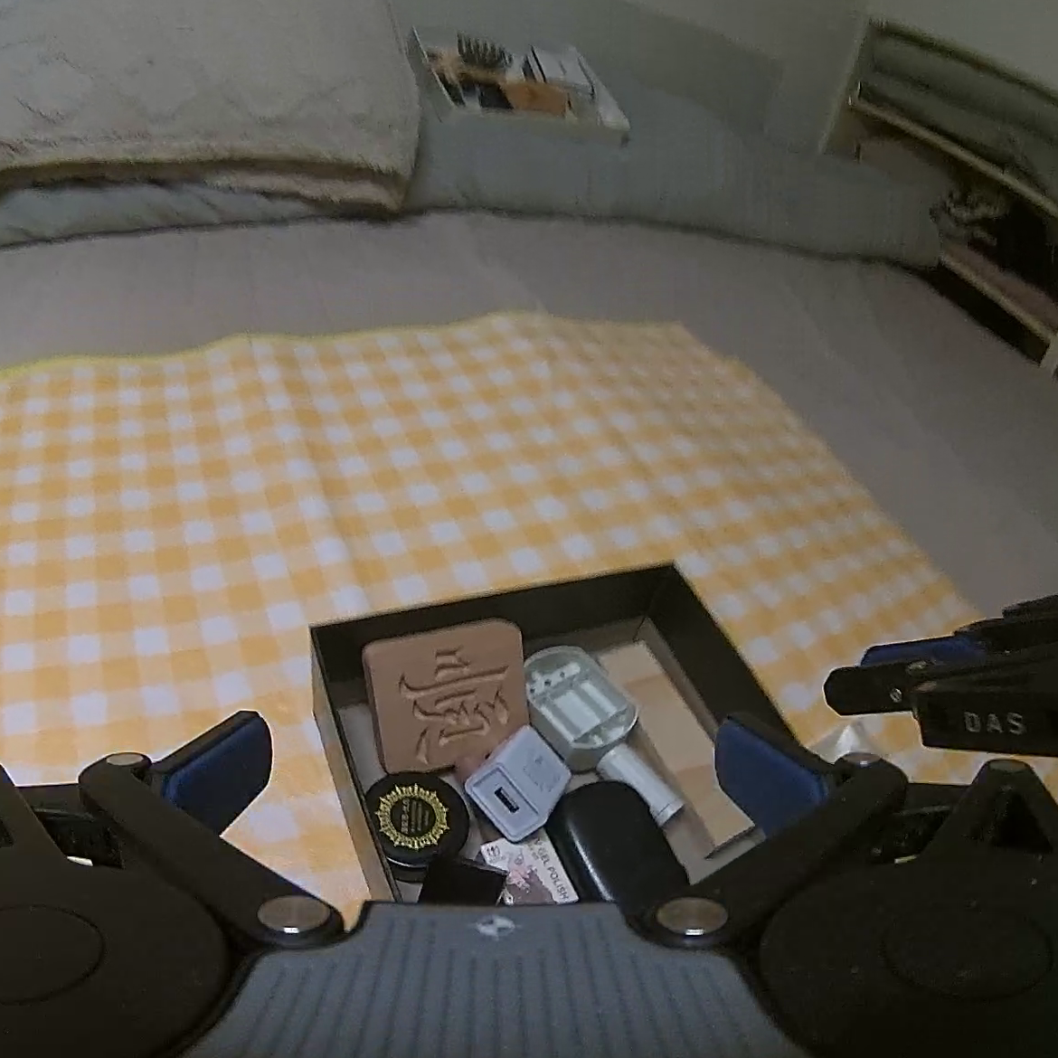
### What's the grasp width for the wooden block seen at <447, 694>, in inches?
2.9 in

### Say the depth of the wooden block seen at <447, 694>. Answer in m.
0.306 m

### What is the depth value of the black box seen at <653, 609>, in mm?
375 mm

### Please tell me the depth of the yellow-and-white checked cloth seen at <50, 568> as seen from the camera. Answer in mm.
340 mm

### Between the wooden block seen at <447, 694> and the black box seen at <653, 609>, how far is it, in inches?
5.3 in

